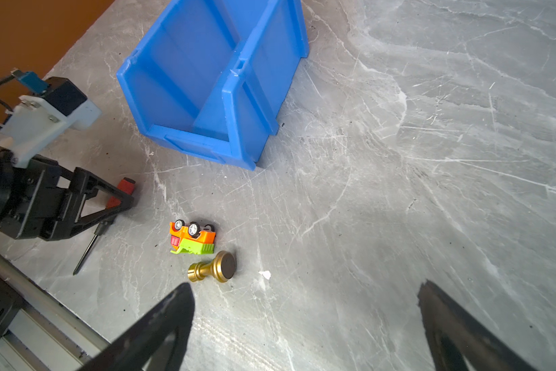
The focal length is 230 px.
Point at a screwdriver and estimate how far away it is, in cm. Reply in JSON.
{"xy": [127, 184], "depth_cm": 31.3}
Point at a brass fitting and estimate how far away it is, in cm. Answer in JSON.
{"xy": [222, 266], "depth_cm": 23.2}
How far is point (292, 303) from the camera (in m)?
0.228
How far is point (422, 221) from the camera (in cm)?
23.5
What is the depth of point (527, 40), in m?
0.298
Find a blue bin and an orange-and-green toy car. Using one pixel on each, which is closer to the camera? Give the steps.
Blue bin: at (206, 73), depth ≈ 35.3 cm
Orange-and-green toy car: at (193, 240), depth ≈ 25.0 cm
Compare the depths: 25.0 < 35.3
Closer to the camera: orange-and-green toy car
